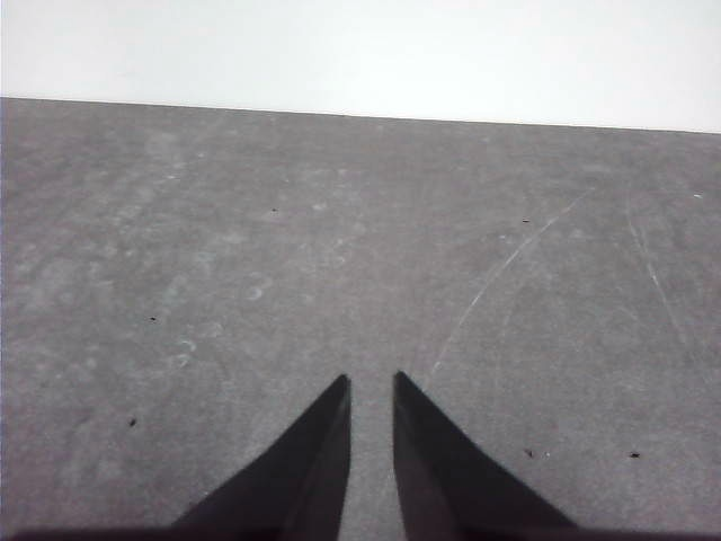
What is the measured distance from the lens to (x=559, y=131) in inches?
26.77

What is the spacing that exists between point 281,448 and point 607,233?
429mm

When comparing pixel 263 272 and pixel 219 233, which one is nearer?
pixel 263 272

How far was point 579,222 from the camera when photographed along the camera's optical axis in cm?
46.4

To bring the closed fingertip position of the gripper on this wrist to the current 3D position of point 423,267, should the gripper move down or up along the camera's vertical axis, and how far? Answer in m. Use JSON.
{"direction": "up", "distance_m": 0.031}

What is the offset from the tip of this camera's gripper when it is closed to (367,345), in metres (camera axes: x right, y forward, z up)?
(-0.002, 0.190, -0.018)

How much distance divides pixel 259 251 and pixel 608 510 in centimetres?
28.4

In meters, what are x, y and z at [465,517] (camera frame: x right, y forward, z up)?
(0.013, 0.068, -0.033)

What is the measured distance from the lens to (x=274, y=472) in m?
0.079

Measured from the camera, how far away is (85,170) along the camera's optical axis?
50.7 centimetres

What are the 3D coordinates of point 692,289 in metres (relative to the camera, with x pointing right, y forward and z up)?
(0.241, 0.381, -0.015)

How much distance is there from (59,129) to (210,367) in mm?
469

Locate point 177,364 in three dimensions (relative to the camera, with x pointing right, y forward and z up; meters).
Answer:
(-0.110, 0.292, -0.055)

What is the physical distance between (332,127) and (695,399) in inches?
19.69

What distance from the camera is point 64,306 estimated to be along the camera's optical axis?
330mm

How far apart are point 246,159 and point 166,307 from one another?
0.260m

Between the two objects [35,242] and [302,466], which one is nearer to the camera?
[302,466]

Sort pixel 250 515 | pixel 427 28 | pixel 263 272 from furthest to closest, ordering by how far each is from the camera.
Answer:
pixel 427 28 > pixel 263 272 > pixel 250 515

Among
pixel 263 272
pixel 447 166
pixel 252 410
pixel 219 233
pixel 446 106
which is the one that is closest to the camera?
pixel 252 410

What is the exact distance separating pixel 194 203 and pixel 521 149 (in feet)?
1.262

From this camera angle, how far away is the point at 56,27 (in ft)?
2.084

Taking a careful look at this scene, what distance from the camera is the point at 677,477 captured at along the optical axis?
0.245 metres

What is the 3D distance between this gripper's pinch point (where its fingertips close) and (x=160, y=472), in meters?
0.161

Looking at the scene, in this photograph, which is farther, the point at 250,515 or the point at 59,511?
the point at 59,511

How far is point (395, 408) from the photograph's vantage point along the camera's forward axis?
0.106 m

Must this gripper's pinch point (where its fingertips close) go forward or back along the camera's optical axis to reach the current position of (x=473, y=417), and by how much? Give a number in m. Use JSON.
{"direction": "forward", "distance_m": 0.147}

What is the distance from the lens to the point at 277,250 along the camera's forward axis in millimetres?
399
